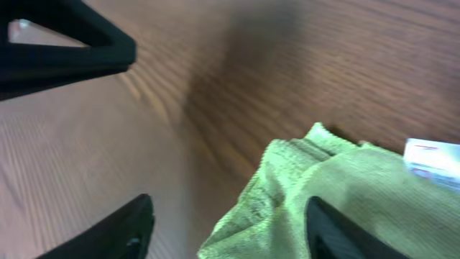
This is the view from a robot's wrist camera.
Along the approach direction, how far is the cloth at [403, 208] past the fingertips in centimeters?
1.2cm
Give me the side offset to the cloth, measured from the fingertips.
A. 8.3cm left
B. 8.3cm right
B.
